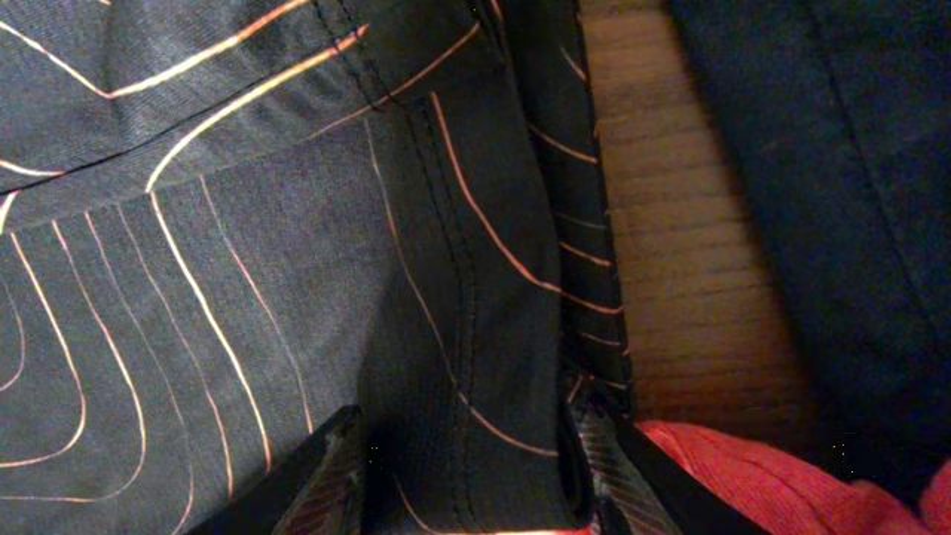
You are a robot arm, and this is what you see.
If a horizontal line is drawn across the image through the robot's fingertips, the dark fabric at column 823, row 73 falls above it.
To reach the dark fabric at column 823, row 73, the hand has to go right.
